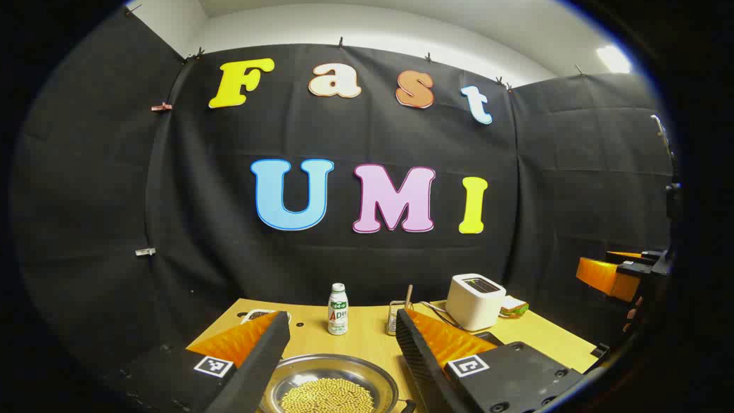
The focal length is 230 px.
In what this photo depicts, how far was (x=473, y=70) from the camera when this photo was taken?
105.2 centimetres

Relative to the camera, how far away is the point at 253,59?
0.848 m

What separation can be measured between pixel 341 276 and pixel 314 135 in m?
0.687

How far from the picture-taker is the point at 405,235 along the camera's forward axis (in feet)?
3.092

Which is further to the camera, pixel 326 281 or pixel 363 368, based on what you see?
pixel 326 281

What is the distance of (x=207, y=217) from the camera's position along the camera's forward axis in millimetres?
781

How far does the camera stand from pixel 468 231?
3.260ft

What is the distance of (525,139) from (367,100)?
0.985 m

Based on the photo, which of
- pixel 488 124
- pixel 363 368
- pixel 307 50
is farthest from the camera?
pixel 488 124

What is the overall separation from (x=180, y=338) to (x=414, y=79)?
190.7 centimetres

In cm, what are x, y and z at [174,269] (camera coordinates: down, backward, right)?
(33.7, -72.5, -88.9)

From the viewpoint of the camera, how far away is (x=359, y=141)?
919mm

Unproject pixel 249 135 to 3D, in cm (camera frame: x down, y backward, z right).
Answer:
(-35.7, -83.7, -50.1)

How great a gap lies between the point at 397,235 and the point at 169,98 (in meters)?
1.505

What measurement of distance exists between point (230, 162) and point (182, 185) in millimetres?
276

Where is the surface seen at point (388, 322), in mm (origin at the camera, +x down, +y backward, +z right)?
(435, -656, 83)

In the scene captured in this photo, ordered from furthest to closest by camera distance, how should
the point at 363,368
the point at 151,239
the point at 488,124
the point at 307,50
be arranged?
the point at 488,124, the point at 307,50, the point at 151,239, the point at 363,368

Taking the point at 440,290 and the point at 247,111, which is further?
the point at 440,290

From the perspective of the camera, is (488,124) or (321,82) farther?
(488,124)

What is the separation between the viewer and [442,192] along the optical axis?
0.976 m

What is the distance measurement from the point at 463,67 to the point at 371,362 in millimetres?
1651

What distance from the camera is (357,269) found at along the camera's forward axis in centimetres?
90.8

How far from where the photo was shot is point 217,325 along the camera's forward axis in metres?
0.521
